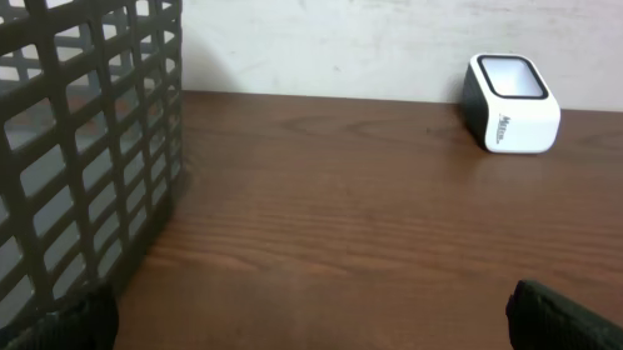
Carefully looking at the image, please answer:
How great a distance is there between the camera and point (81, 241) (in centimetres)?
22.0

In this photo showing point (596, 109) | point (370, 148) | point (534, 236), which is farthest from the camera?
point (596, 109)

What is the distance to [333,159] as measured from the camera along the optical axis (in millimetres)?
470

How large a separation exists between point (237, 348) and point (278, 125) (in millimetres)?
318

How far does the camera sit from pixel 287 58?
58.0 centimetres

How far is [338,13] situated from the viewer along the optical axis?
543mm

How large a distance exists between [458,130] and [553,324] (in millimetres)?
491

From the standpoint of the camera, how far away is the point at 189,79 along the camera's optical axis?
60.1 cm

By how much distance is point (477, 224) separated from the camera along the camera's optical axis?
38.4 centimetres

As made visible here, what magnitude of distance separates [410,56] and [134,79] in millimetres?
429

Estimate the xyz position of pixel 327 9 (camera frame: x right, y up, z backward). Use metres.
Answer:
(0.021, 0.224, -0.541)

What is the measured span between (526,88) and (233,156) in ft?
1.177

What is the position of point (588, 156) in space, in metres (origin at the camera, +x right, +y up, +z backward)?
(0.339, 0.022, -0.494)

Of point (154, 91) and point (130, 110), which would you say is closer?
point (130, 110)

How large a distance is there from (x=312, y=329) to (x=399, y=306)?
0.068 meters

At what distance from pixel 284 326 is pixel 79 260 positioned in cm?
13.8

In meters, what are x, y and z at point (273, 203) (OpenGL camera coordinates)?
(-0.037, -0.027, -0.399)

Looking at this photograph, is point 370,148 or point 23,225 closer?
point 23,225

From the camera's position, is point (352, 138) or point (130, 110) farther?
point (352, 138)

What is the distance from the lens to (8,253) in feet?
0.577

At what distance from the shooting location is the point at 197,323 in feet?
0.934

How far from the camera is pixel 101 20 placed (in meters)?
0.198

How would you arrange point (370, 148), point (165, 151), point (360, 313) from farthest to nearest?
point (370, 148)
point (165, 151)
point (360, 313)
